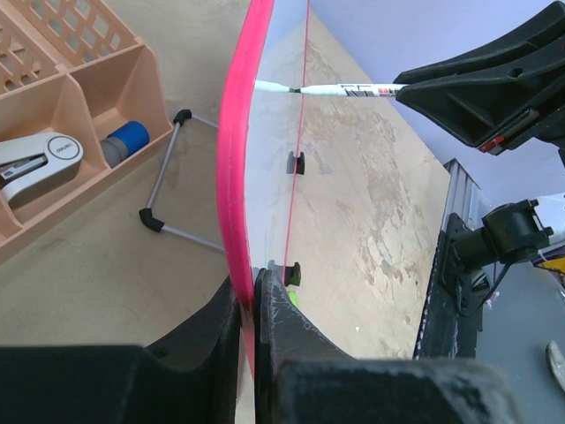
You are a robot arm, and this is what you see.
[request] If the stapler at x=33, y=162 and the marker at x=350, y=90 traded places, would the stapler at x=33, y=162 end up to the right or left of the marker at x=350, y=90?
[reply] right
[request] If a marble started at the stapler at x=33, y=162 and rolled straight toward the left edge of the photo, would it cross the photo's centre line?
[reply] no
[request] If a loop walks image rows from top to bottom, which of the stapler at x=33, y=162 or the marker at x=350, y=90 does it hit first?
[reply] the marker
